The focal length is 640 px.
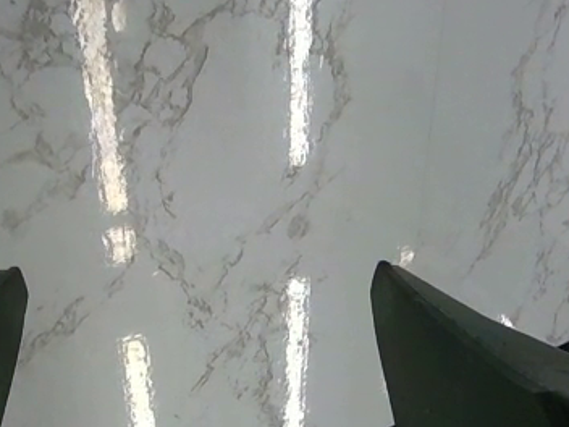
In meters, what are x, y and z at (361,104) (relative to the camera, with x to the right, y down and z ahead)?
(0.034, -0.050, 0.296)

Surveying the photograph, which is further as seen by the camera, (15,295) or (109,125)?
(109,125)

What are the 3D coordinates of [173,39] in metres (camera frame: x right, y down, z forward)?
(-0.041, -0.065, 0.232)

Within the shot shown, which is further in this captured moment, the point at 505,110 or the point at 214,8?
the point at 505,110

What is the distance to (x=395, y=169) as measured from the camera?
0.33 m

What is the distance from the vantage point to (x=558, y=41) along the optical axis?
356 mm

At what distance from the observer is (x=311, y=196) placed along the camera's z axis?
0.30m

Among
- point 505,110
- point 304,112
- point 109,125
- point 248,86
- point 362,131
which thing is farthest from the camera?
point 505,110

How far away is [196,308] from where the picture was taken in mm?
291

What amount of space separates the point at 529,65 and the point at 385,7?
0.11m

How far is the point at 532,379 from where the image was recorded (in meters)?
0.09

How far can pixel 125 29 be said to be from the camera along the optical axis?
0.22m

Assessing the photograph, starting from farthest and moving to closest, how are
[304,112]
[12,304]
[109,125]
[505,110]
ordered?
[505,110] → [304,112] → [109,125] → [12,304]

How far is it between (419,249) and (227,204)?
0.437 ft

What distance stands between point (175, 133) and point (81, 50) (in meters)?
0.05

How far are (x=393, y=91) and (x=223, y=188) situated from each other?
0.10 meters

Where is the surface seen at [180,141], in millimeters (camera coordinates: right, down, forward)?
(-42, -29, 251)

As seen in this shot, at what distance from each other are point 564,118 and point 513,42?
7.6 centimetres

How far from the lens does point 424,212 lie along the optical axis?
0.35 meters

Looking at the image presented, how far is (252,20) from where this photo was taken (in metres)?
0.25

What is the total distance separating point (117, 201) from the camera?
0.25 m

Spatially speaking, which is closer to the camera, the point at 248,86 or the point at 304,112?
the point at 248,86

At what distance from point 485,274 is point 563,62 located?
13.1cm
